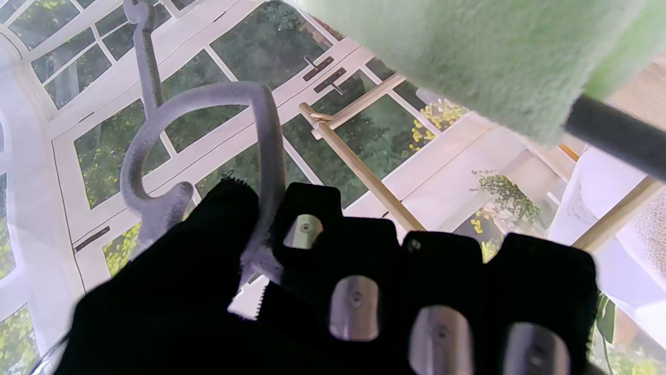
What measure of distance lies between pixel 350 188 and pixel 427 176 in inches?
5.08

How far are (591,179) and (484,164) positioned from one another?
6.50 inches

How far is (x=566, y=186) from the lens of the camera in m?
0.455

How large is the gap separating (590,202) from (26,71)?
1.245 meters

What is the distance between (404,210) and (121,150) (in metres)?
0.598

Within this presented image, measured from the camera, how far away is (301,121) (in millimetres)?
529

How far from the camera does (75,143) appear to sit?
60.2 cm

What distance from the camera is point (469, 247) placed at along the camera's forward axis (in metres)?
0.072

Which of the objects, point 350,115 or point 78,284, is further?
point 78,284

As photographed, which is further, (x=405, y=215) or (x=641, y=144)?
(x=405, y=215)

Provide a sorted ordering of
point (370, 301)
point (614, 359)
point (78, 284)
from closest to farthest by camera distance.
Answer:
point (370, 301), point (614, 359), point (78, 284)

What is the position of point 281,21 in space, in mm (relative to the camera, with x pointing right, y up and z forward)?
(-130, 370, 625)

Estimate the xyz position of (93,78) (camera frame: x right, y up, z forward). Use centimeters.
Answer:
(-57.9, 25.9, 65.8)

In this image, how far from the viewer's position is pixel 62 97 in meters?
0.654

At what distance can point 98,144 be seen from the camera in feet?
1.943

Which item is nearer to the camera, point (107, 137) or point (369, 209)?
point (369, 209)

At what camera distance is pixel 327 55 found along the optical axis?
57.9 cm

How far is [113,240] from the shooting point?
509 millimetres

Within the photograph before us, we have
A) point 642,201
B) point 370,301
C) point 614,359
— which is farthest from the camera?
point 614,359

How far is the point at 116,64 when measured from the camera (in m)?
0.661

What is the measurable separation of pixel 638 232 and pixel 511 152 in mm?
209

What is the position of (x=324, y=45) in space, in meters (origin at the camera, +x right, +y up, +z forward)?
(-0.032, 0.298, 0.589)

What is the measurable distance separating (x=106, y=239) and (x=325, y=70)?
518mm
